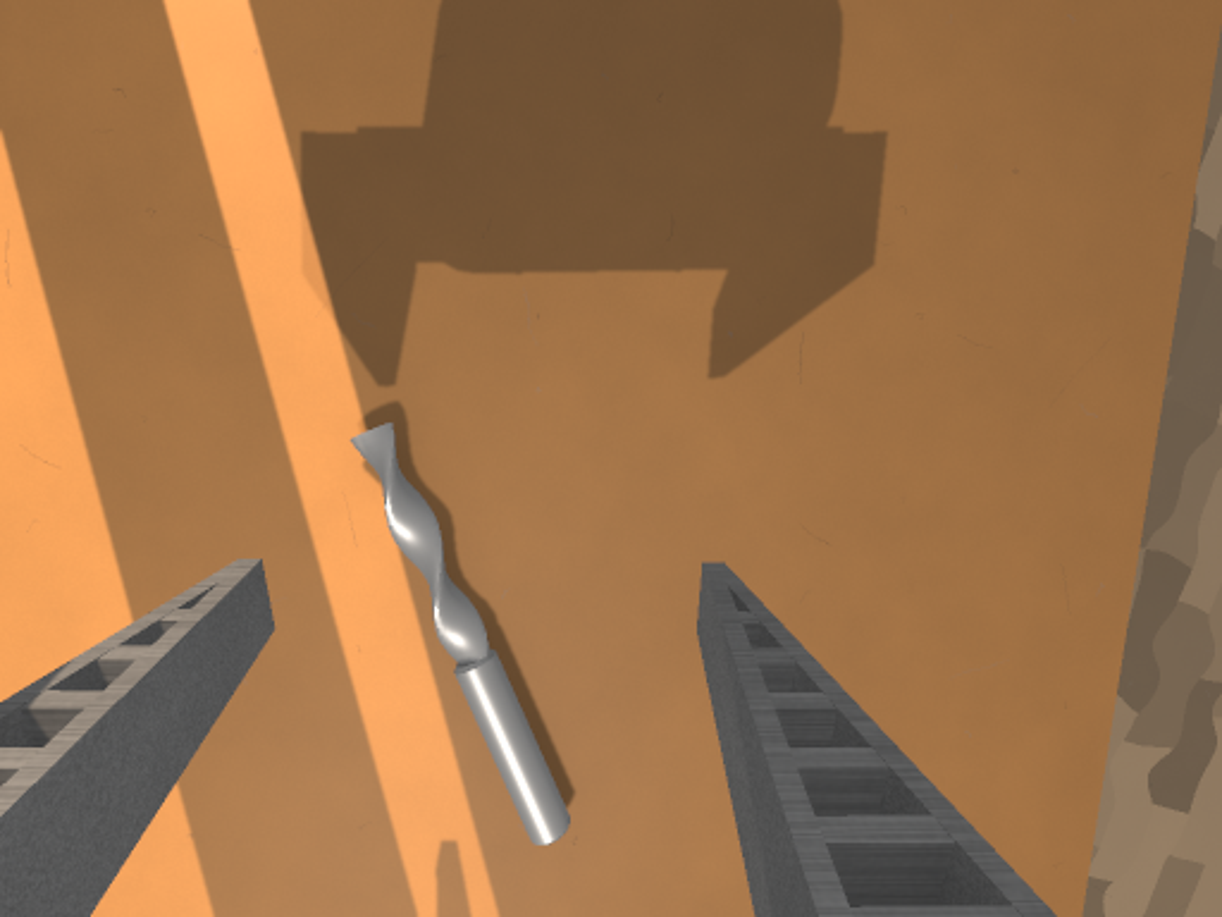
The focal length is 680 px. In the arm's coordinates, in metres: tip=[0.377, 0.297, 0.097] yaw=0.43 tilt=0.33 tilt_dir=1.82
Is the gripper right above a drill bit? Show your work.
Drill bit: pixel (468, 648)
Spot straight below the gripper: (508, 532)
Gap right in the image ≈ -0.009 m
Gap up in the image ≈ -0.029 m
Image right, in the arm's axes = (cos(yaw), sin(yaw)) = (cos(0.43), sin(0.43)) = (0.909, 0.417)
Image up, in the arm's axes = (-sin(yaw), cos(yaw)) = (-0.417, 0.909)
Move = gap right · image right + gap up · image up = -0.009 · (0.909, 0.417) + (-0.029) · (-0.417, 0.909) = (0.004, -0.030) m
Target = tip + move = (0.377, 0.297) + (0.004, -0.030) = (0.381, 0.267) m
Distance to move = √(0.004² + (-0.030)²) = 0.030 m
Lined up (within 0.02 m)? 0.030 ≥ 0.02, so no
